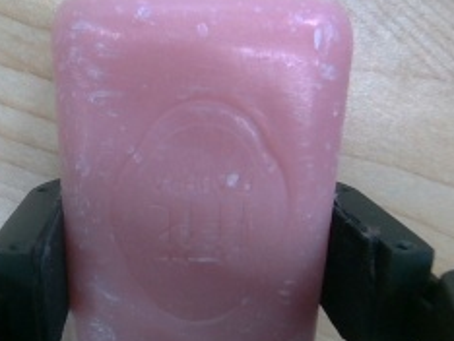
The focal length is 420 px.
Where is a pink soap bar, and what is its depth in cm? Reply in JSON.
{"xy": [202, 74], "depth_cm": 6.6}
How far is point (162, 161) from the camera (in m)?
0.070
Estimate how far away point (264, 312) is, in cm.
7.9
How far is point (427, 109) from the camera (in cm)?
10.2
